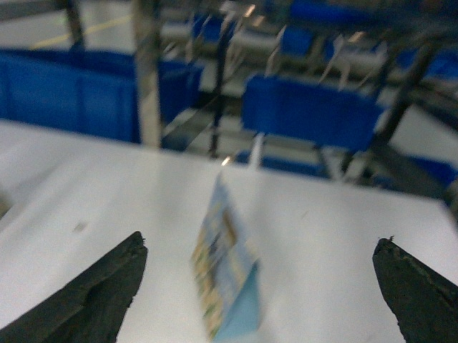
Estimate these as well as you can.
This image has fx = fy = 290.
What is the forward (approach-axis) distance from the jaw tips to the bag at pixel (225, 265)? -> 140 millimeters or so.
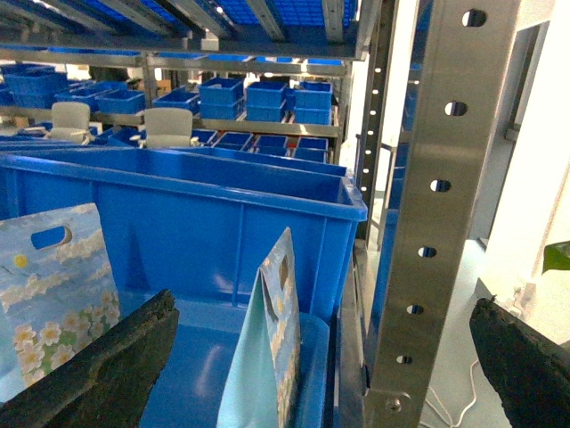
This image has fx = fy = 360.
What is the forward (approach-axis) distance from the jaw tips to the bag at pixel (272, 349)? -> 85 millimeters or so.
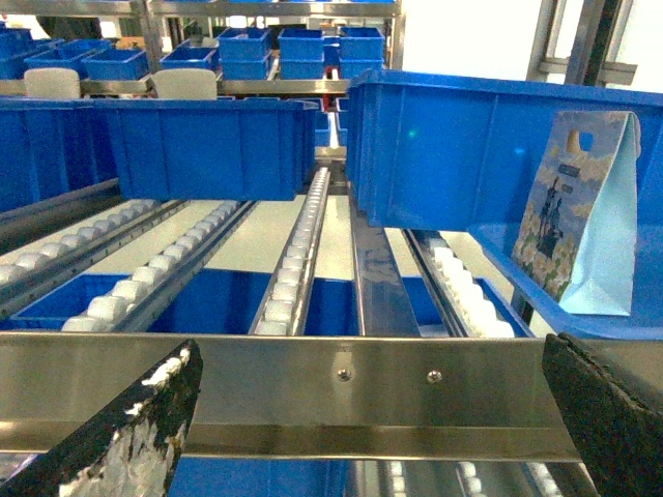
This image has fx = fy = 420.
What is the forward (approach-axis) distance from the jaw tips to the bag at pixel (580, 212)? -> 209 millimeters or so.
